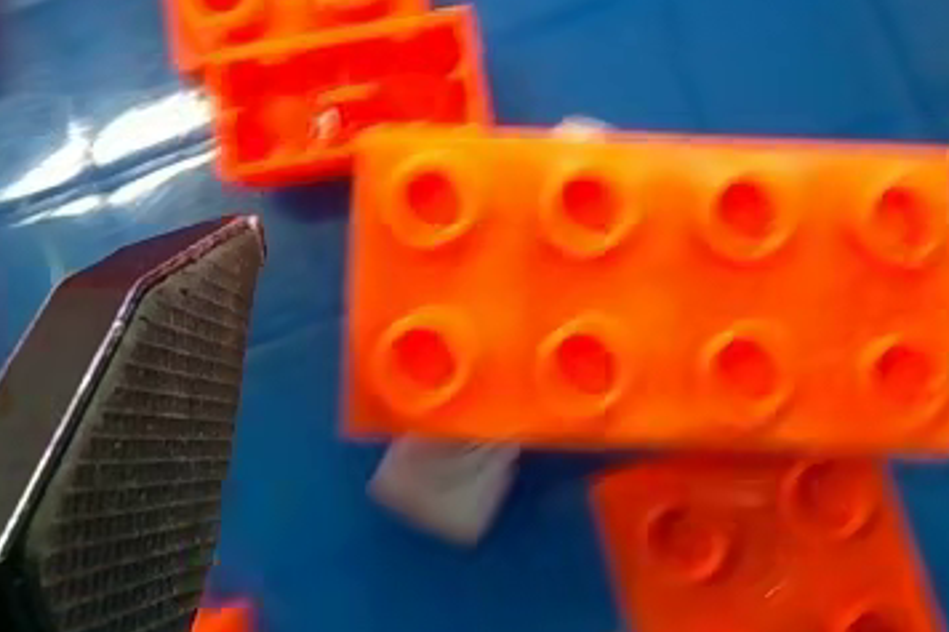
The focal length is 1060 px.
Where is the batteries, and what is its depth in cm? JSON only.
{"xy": [443, 476], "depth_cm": 11.3}
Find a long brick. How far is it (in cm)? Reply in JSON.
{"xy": [651, 292], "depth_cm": 10.3}
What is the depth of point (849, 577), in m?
0.107
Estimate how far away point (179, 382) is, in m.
0.081
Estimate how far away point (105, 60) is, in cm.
13.8
